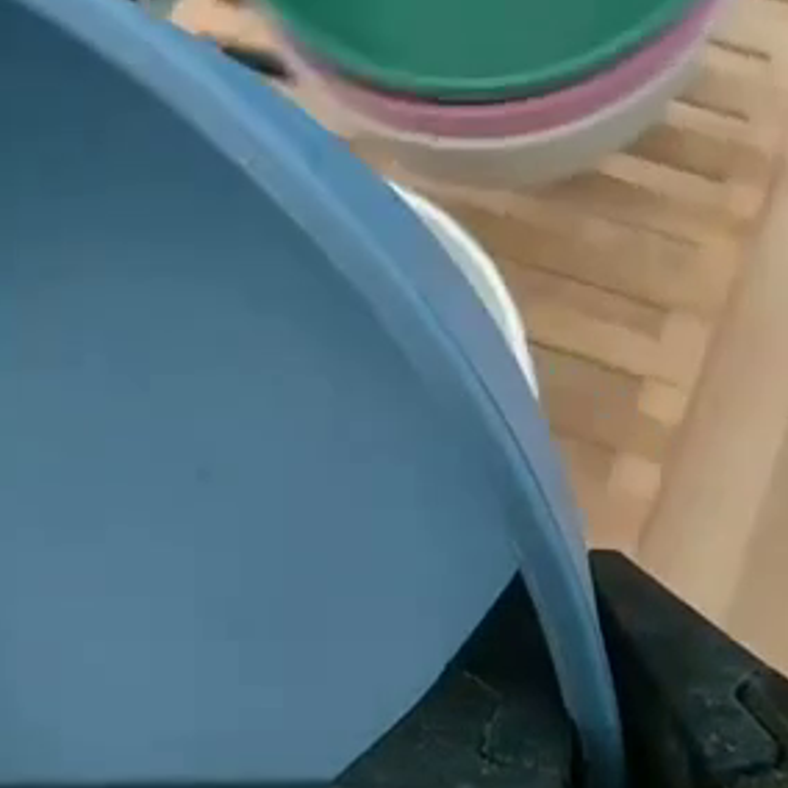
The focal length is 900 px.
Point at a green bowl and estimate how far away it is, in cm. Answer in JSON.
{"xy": [453, 15], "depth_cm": 26.6}
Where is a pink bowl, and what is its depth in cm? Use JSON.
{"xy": [525, 115], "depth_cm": 23.9}
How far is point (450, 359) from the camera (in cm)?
7.7
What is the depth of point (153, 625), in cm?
14.3
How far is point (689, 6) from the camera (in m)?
0.234
